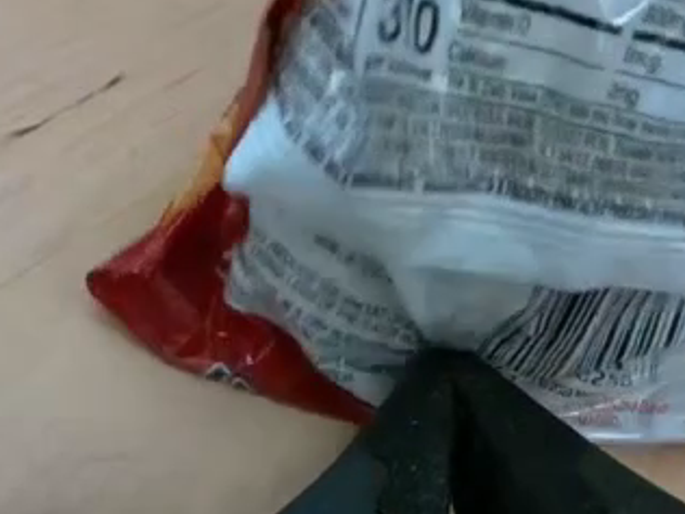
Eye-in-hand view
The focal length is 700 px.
[request] From where this photo was taken, how far away is pixel (x=499, y=463)?
[reply] 7.3 cm
[request] What's the distance to pixel (x=460, y=87) from the camera position?
[reply] 8.4 cm
[request] Please compare pixel (x=356, y=96) and pixel (x=321, y=367) and say which is nearer to the camera.
[reply] pixel (x=356, y=96)
